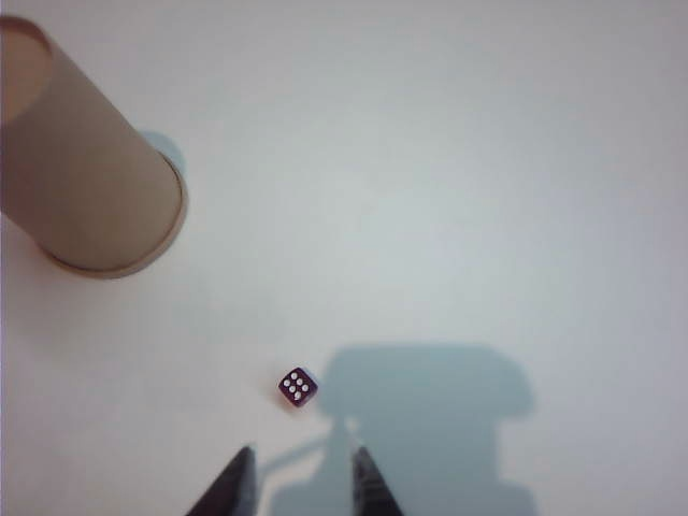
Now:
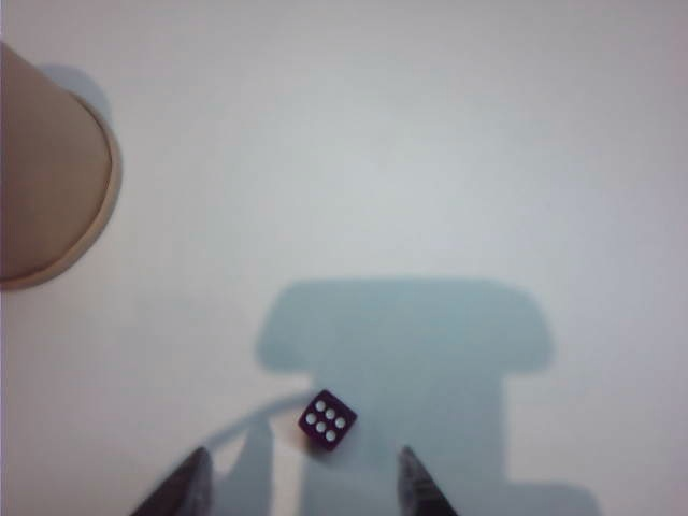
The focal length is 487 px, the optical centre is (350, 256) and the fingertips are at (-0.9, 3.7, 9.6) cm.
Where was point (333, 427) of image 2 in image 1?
[300, 390]
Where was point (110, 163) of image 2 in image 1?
[180, 202]
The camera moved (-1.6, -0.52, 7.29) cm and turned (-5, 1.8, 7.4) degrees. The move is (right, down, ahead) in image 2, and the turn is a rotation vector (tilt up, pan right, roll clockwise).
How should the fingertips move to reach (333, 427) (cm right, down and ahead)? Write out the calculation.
Same point in image 1: (300, 390)
Lens distortion: small
With the camera's turn undone = (300, 390) rotated by (5, -1.8, -7.4) degrees = (300, 352)
Shift in y = 352 - 427 = -75 px
Pixels from centre = 352 - 256 = 96 px
Depth = (focal length * move down - pixels from centre * move ahead) / shift = (487 * (-0.52) - 96 * 7.29) / (-75) = (-253.24 - 699.84) / (-75) = -953.08 / (-75) = 12.7 cm
Right of the camera = (x - centre x) * depth / focal length = (333 - 350) * 12.7 / 487 = -0.4 cm
Down from the camera = (y - centre y) * depth / focal length = (427 - 256) * 12.7 / 487 = 4.5 cm
From the fingertips = (right, down, depth) - fingertips = (-0.4, 4.5, 12.7) - (-0.9, 3.7, 9.6) = (0.5, 0.8, 3.1) cm
Is that point where the fingertips would close? no
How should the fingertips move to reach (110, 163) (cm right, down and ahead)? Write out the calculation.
Same point in image 1: (180, 202)
Lens distortion: small
With the camera's turn undone = (180, 202) rotated by (5, -1.8, -7.4) degrees = (152, 182)
Shift in x = 152 - 110 = 42 px
Pixels from centre = 152 - 350 = -198 px
Depth = (focal length * move right - pixels from centre * move ahead) / shift = (487 * (-1.6) - (-198) * 7.29) / 42 = (-779.2 - (-1443.42)) / 42 = 664.22 / 42 = 15.8 cm
Right of the camera = (x - centre x) * depth / focal length = (110 - 350) * 15.8 / 487 = -7.8 cm
Down from the camera = (y - centre y) * depth / focal length = (163 - 256) * 15.8 / 487 = -3.0 cm
From the fingertips = (right, down, depth) - fingertips = (-7.8, -3.0, 15.8) - (-0.9, 3.7, 9.6) = (-6.9, -6.7, 6.2) cm
Is that point where the fingertips would close? no
